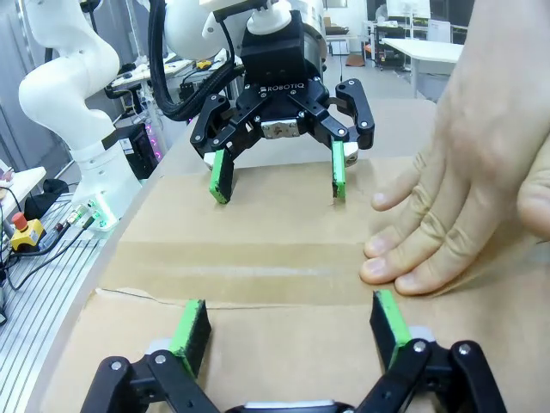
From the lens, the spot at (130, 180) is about 25 in away.
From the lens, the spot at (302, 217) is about 9 in away.
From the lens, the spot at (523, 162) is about 4 in away.
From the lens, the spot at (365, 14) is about 171 in away.
